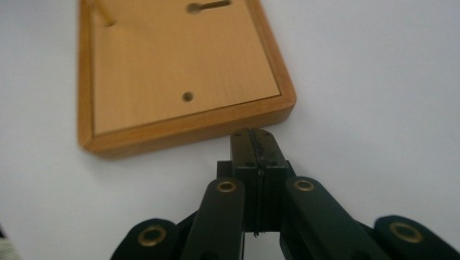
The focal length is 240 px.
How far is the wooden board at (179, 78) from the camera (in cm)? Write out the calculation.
True size ≈ 12.7 cm
Opposite edges: (79, 78), (289, 78)
Apparent size = 289 − 79 = 210 px
Distance from the camera = focal length × true size ÷ apparent size = 240 × 12.7 ÷ 210 = 14.5 cm
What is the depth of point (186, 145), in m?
0.15
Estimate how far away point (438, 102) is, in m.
0.16
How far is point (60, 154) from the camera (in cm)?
14.3
